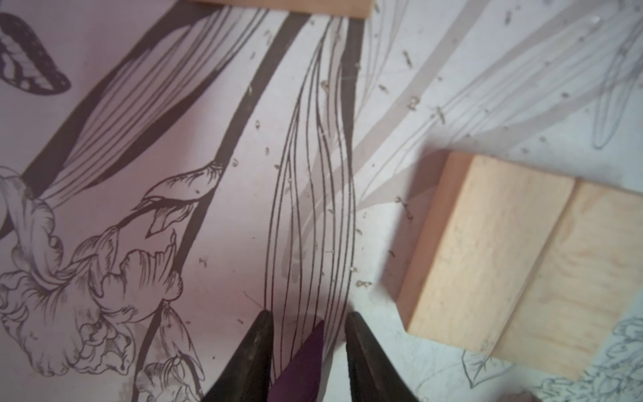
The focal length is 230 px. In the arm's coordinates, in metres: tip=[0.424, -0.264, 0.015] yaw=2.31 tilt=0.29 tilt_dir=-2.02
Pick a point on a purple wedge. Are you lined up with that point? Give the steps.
Purple wedge: pixel (303, 361)
Going straight down, the gripper lands at: (312, 319)
Offset right in the picture ~ -0.003 m
Offset up in the picture ~ -0.012 m
Picture right, in the arm's axes = (cos(yaw), sin(yaw)) = (cos(2.31), sin(2.31)) = (-0.674, 0.739)
Picture up, in the arm's axes = (-sin(yaw), cos(yaw)) = (-0.739, -0.674)
Move = offset right * picture right + offset up * picture up = -0.003 * (-0.674, 0.739) + (-0.012) * (-0.739, -0.674) = (0.011, 0.006) m
Goal = tip + move = (0.424, -0.264) + (0.011, 0.006) = (0.435, -0.258) m
Length of the move = sqrt(0.011**2 + 0.006**2) = 0.013 m
Lined up (within 0.02 m)? 0.013 < 0.02, so yes
